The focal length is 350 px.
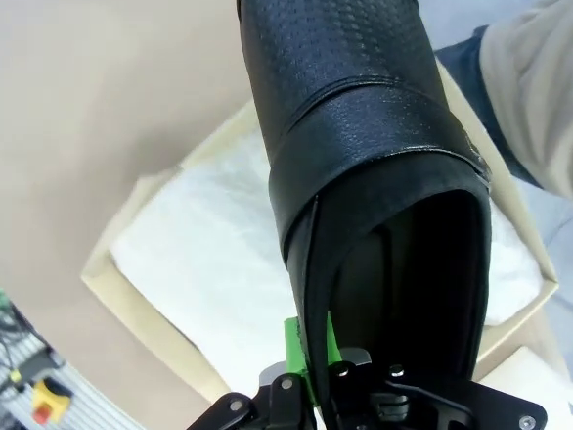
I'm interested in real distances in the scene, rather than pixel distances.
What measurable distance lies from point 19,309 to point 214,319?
0.341 meters

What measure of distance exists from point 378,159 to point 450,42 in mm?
1350

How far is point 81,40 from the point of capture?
33.5 cm

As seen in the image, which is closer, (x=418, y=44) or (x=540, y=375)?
(x=418, y=44)

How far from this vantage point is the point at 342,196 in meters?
0.090

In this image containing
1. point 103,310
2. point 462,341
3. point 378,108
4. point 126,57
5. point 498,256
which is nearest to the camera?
point 378,108

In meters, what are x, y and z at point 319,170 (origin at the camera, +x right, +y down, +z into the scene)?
(0.009, -0.012, 0.094)

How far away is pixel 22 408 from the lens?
61.5cm

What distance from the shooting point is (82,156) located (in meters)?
0.370

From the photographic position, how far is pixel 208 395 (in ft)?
1.358

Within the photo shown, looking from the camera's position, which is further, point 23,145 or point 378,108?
point 23,145

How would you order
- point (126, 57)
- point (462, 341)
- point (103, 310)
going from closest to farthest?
point (462, 341), point (126, 57), point (103, 310)

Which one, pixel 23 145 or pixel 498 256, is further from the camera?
pixel 23 145

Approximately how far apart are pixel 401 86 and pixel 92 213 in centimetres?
39.6

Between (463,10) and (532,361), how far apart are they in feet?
4.087

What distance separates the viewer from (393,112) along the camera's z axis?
9.4cm

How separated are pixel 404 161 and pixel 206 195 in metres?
0.243

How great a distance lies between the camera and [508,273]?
0.933ft

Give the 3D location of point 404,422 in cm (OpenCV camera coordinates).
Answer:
(3.5, 6.1, 8.9)

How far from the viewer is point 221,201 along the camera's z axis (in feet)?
1.011

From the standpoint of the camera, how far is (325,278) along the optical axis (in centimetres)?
9.3

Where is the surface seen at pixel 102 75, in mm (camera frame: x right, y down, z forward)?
(-211, -162, 348)

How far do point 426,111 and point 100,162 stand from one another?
38.0 cm
